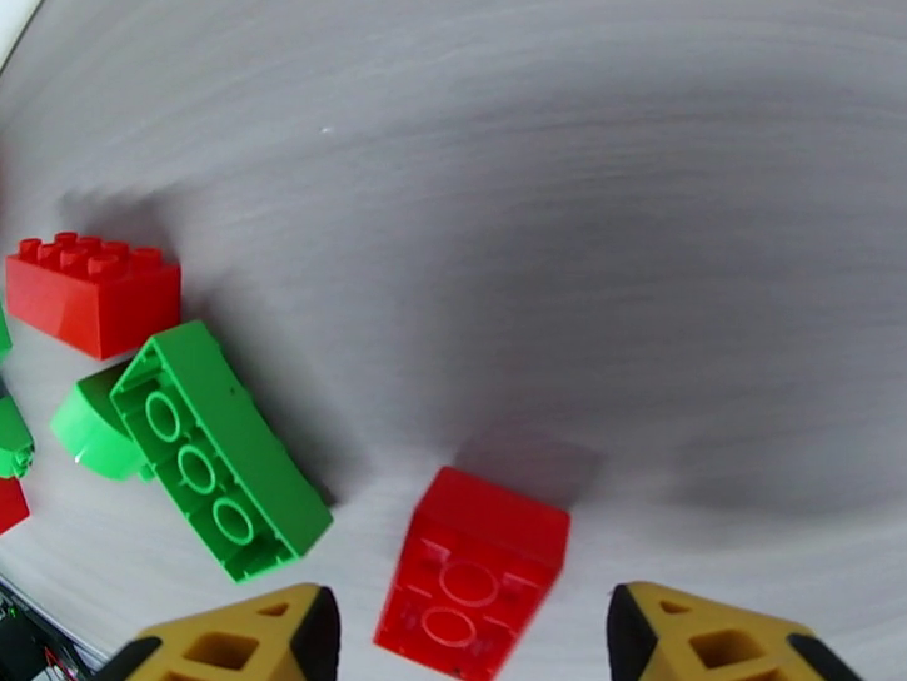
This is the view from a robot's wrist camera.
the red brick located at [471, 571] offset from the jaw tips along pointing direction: 0.7 cm
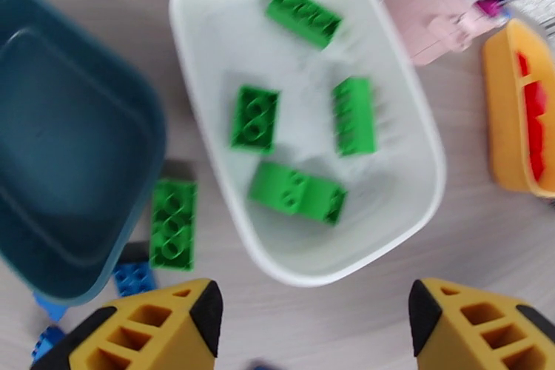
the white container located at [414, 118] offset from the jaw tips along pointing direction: 16.6 cm
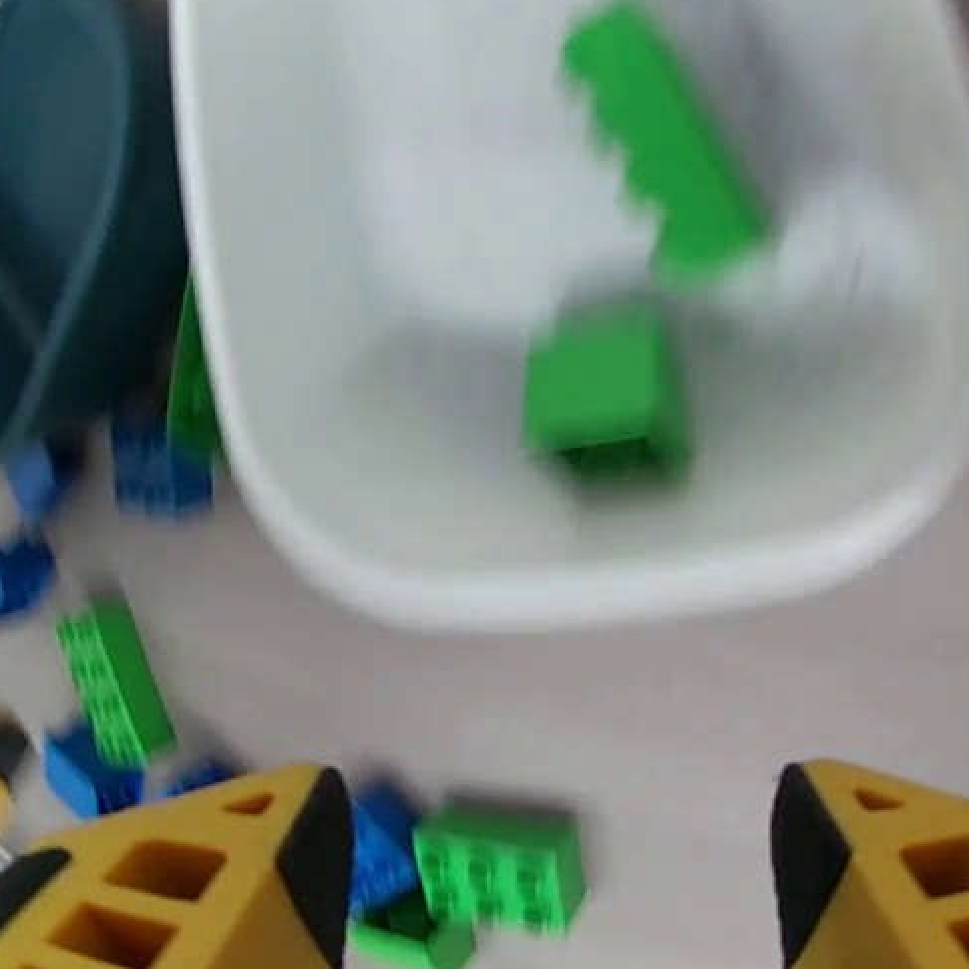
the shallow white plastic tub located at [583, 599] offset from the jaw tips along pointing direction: 5.7 cm
